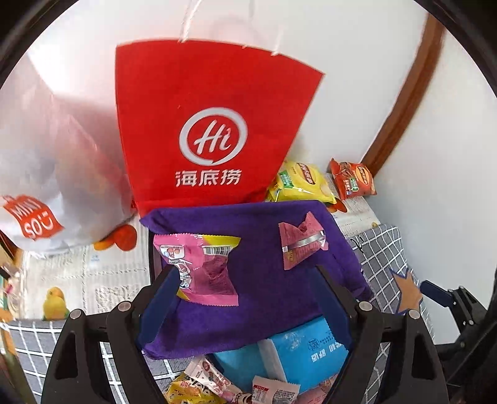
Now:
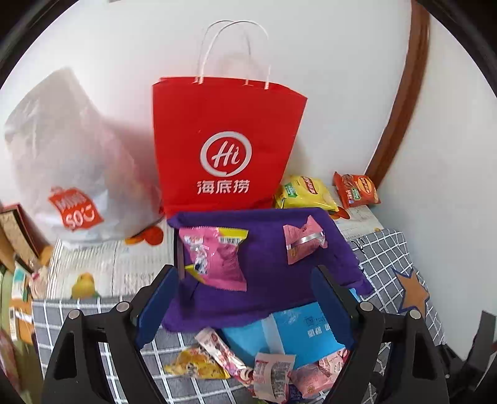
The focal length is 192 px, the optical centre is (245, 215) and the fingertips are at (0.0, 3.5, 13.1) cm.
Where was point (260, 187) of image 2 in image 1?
[254, 178]
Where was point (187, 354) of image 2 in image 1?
[178, 387]
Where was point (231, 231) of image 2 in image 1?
[219, 239]
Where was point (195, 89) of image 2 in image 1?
[175, 53]
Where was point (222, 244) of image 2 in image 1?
[209, 255]
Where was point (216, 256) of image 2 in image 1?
[201, 270]
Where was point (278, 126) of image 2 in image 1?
[284, 103]
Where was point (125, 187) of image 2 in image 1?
[84, 185]
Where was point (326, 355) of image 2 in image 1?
[329, 377]
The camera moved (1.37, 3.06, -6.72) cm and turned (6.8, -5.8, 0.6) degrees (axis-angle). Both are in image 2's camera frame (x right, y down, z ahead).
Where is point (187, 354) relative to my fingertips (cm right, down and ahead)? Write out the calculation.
In image 1: (178, 387)
Lens distortion: too large to triangulate
Depth by eye ≈ 18.6 cm
Right of the camera ≈ -7.2 cm
Down from the camera ≈ 17.4 cm
Offset = (right, down, depth) - fingertips = (-7.2, 17.4, 18.6) - (0.0, 3.5, 13.1) = (-7.2, 13.9, 5.5) cm
Would the fingertips close on that exact spot? no
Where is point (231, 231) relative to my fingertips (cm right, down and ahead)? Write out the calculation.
In image 1: (219, 239)
Lens distortion: small
With the camera's turn undone = (219, 239) rotated by (-6.8, 5.8, -0.6) degrees = (239, 262)
Disparity in y = 262 - 231 = 31 px
Pixels from centre = 262 - 215 = 47 px
Depth = (focal length × move down - pixels from centre × move ahead) / disparity = (192 × 3.06 - 47 × (-6.72)) / 31 = (587.52 - (-315.84)) / 31 = 903.36 / 31 = 29.1 cm
Right of the camera = (x - centre x) × depth / focal length = (231 - 245) × 29.1 / 192 = -2.1 cm
Down from the camera = (y - centre y) × depth / focal length = (231 - 215) × 29.1 / 192 = 2.4 cm
Offset = (right, down, depth) - fingertips = (-2.1, 2.4, 29.1) - (0.0, 3.5, 13.1) = (-2.1, -1.1, 16.0) cm
Would the fingertips close on that exact spot? no
